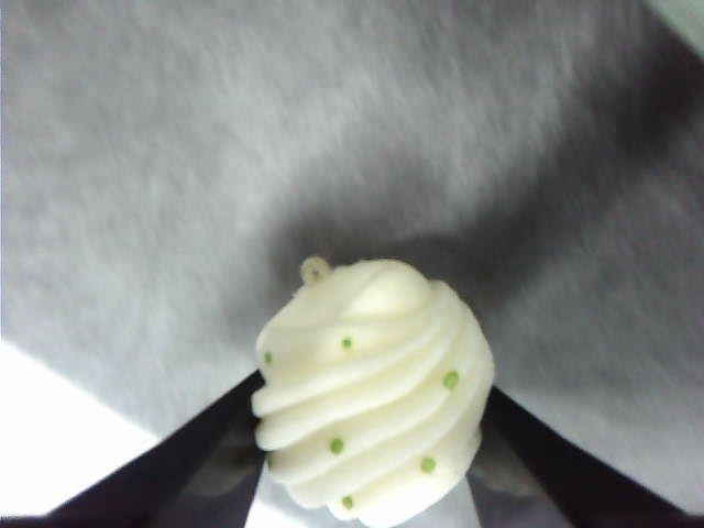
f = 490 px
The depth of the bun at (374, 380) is 89 mm.
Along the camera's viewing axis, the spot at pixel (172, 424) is 135 mm out.
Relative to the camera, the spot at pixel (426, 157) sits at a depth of 104 mm.
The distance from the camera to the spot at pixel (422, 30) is 95 mm.
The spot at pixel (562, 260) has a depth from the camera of 110 mm.
